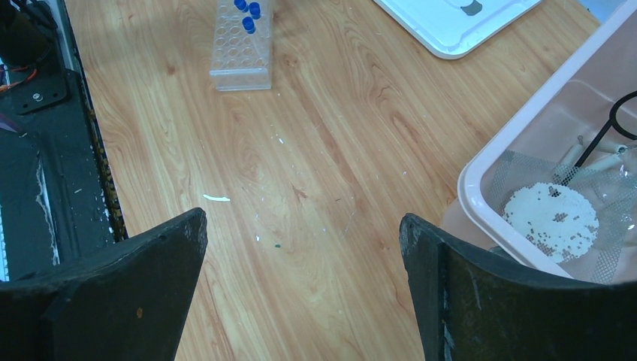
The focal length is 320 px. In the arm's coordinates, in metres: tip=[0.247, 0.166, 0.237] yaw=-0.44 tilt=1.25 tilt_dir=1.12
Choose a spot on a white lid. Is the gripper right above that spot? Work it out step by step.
White lid: at (450, 24)
Spot straight below the gripper: (309, 269)
Error right in the picture: about 0.204 m
Error up in the picture: about 0.337 m
Picture right, in the arm's axes = (cos(yaw), sin(yaw)) = (cos(-0.44), sin(-0.44)) = (0.905, -0.426)
Picture up, in the arm's axes = (-sin(yaw), cos(yaw)) = (0.426, 0.905)
Move = error right * picture right + error up * picture up = 0.204 * (0.905, -0.426) + 0.337 * (0.426, 0.905) = (0.328, 0.218) m
Goal = tip + move = (0.247, 0.166) + (0.328, 0.218) = (0.575, 0.384) m
Distance to move = sqrt(0.328^2 + 0.218^2) = 0.394 m
Lined up (within 0.02 m)? 0.394 >= 0.02, so no
